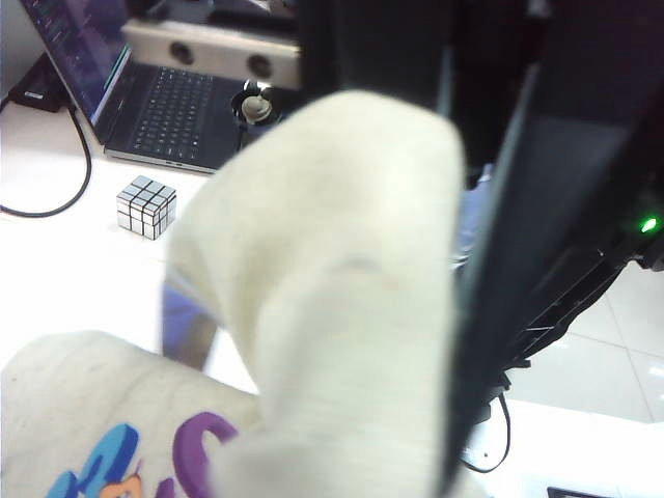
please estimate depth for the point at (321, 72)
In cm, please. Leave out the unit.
9.7
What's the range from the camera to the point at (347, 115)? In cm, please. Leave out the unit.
7.3
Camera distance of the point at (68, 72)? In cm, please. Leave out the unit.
68.2
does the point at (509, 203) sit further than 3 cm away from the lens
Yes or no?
yes
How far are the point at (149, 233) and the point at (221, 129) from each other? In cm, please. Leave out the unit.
28.4
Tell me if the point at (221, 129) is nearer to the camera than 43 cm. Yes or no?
no
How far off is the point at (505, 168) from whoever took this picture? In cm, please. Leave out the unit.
6.8
